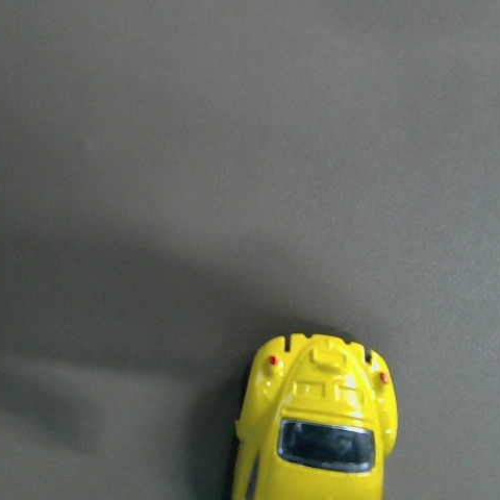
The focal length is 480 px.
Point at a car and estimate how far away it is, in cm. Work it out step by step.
Position in the image: (318, 421)
Opposite edges: (239, 416), (397, 416)
Size in pixels = 397 - 239 = 158 px
Actual size ≈ 4.7 cm
Depth = focal length · actual size / size in pixels = 480 · 4.7 / 158 = 14.3 cm
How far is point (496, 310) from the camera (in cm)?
15.4
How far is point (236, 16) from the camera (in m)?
0.136
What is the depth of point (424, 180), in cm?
14.5
